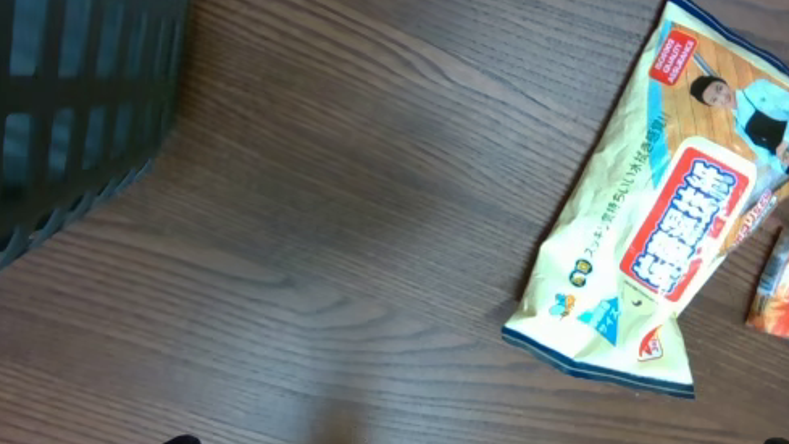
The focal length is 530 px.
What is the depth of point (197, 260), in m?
0.322
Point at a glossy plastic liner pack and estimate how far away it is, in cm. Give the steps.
Pixel: (720, 134)
Opposite edges: (590, 378), (765, 54)
Size in pixels = √((765 - 590)² + (378 - 54)²) = 368 px
True size ≈ 22.5 cm
Distance from the camera = focal length × true size / size in pixels = 530 × 22.5 / 368 = 32.4 cm
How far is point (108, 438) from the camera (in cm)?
35.4
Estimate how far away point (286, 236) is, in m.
0.324
